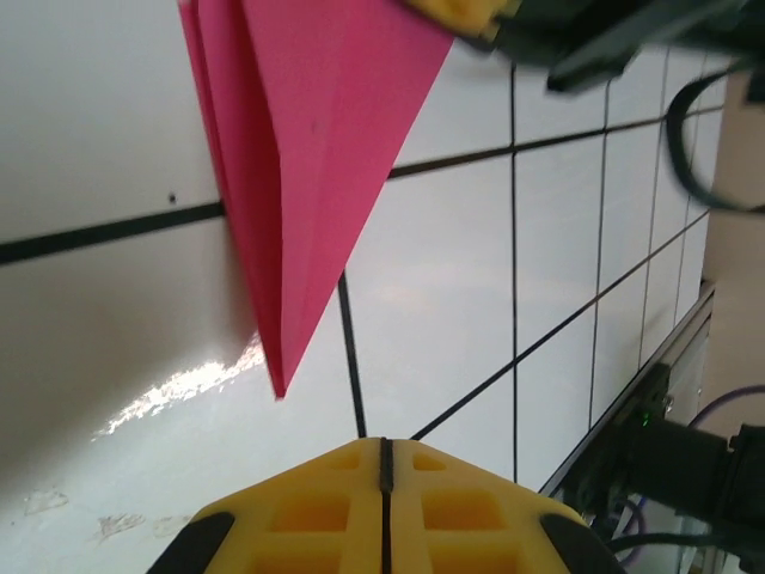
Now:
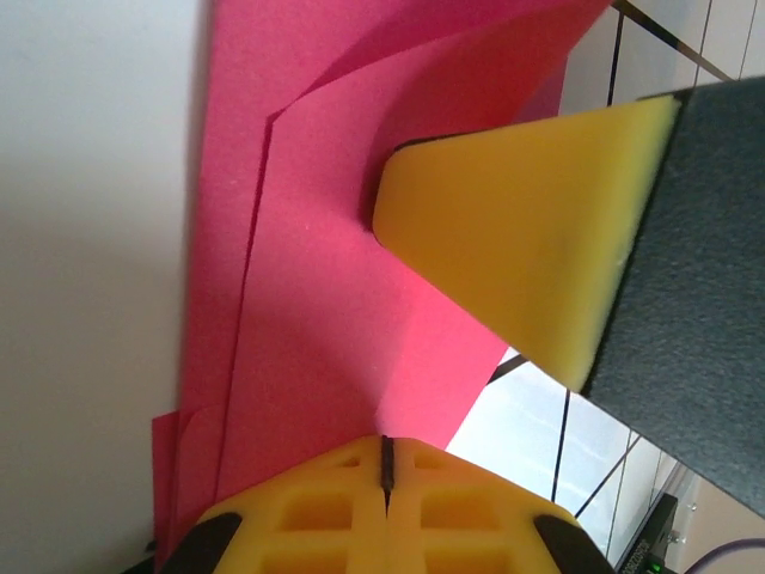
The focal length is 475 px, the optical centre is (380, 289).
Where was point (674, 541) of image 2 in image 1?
[669, 404]
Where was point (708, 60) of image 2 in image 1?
out of view
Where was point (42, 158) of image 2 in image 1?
out of view
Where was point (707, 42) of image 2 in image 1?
out of view
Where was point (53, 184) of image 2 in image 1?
out of view
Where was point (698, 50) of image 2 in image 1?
out of view
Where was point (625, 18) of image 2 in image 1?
out of view
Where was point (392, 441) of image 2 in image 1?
on the gripper
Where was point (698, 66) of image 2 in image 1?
out of view
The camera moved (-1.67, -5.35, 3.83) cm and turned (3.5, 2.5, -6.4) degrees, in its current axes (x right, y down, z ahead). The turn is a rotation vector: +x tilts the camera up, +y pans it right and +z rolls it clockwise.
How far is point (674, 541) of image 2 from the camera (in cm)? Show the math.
Same point in image 1: (669, 404)
Lens distortion: small
Corrected for the turn = (669, 404) rotated by (-3.5, -2.5, 6.4) degrees = (630, 462)
Parallax in y = 462 - 541 = -79 px
Pixels from centre = 462 - 289 = 173 px
Depth = (focal length * move down - pixels from centre * move ahead) / parallax = (475 * (-5.35) - 173 * 3.83) / (-79) = (-2541.25 - 662.59) / (-79) = -3203.84 / (-79) = 40.6 cm
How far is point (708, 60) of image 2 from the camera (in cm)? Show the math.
Same point in image 1: out of view, so can't triangulate
Depth ~ 21.5 cm
